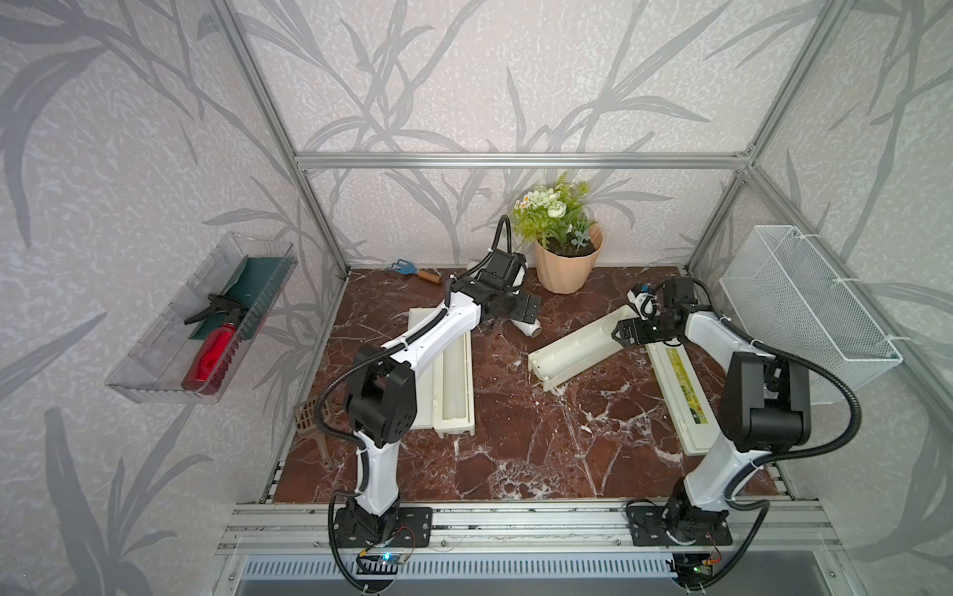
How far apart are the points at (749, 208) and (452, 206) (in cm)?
83.0
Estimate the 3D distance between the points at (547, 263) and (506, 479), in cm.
56.9
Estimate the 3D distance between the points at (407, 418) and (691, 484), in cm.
51.6
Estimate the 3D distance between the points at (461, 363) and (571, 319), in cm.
37.5
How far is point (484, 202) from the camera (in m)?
1.087
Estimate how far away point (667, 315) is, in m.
0.753
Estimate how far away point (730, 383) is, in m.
0.522
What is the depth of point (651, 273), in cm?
122.2
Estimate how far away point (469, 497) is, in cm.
79.1
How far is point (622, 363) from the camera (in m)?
0.998
